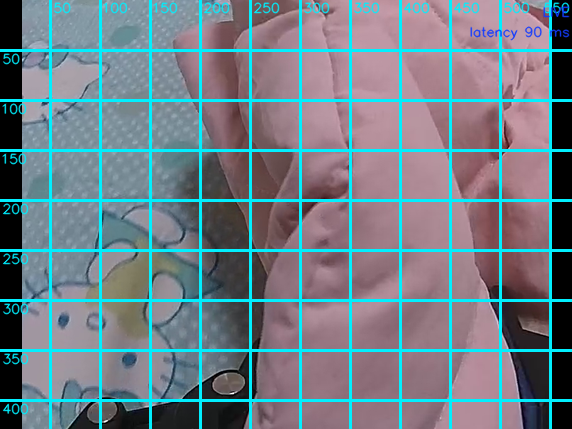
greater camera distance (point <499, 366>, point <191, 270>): point <191, 270>
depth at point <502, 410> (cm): 6.5
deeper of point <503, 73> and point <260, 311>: point <260, 311>
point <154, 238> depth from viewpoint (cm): 20.2
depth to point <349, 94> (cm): 8.2
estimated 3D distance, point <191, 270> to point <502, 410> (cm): 15.4
